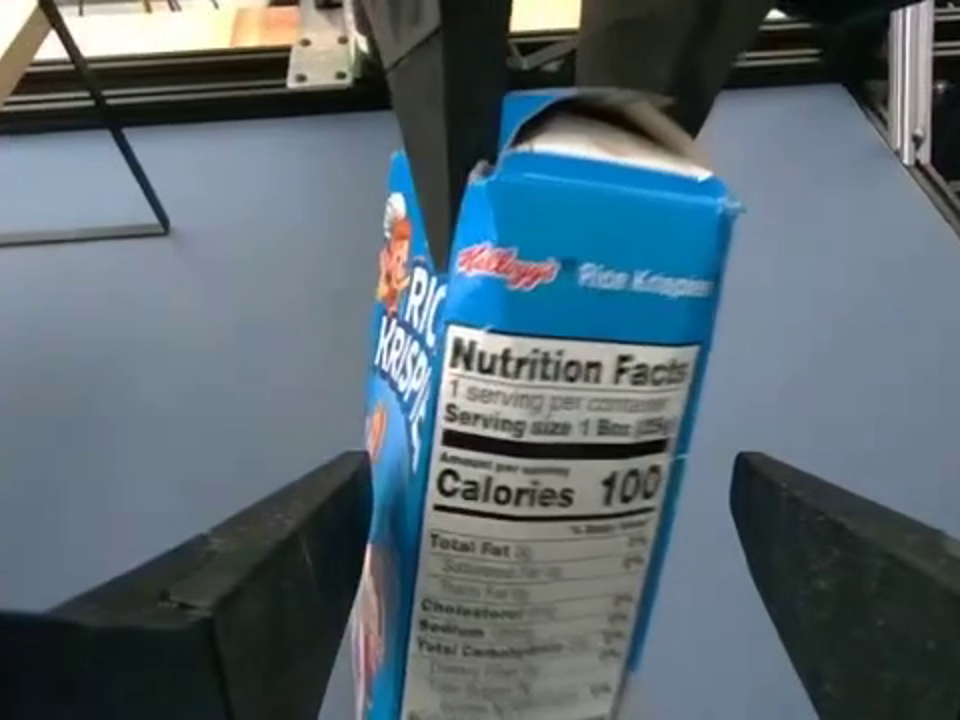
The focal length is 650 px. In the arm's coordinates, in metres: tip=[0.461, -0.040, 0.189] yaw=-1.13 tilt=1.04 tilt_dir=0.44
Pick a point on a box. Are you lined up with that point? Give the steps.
Box: pixel (539, 471)
Going straight down, the gripper lands at: (555, 478)
Error right in the picture ≈ -0.004 m
Error up in the picture ≈ -0.011 m
Picture right, in the arm's axes = (cos(yaw), sin(yaw)) = (cos(-1.13), sin(-1.13)) = (0.427, -0.904)
Picture up, in the arm's axes = (-sin(yaw), cos(yaw)) = (0.904, 0.427)
Move = error right * picture right + error up * picture up = -0.004 * (0.427, -0.904) + (-0.011) * (0.904, 0.427) = (-0.012, -0.001) m
Target = tip + move = (0.461, -0.040) + (-0.012, -0.001) = (0.449, -0.041) m
Distance to move = sqrt((-0.012)^2 + (-0.001)^2) = 0.012 m
Lined up (within 0.02 m)? 0.012 < 0.02, so yes
